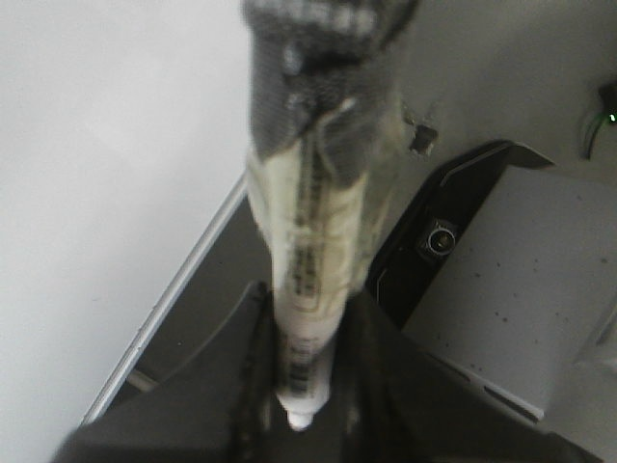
<question>Estimate depth: the surface at (107, 56). I need it in centimeters. Round it. Digits only.</question>
<answer>28</answer>
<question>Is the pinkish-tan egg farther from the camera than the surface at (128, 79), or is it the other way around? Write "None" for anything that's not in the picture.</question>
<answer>None</answer>
<question>Kindly provide the distance between the surface at (284, 281) and the surface at (541, 33). I need it in centimeters. Round it. Digits only.</question>
<answer>111</answer>
<question>What's the camera depth reading for the round lens? I need it in centimeters. Round it. Digits only. Write "None" for anything that's not in the picture.</question>
<answer>85</answer>
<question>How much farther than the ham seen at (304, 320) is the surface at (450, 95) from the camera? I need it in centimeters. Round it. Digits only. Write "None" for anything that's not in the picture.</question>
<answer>None</answer>
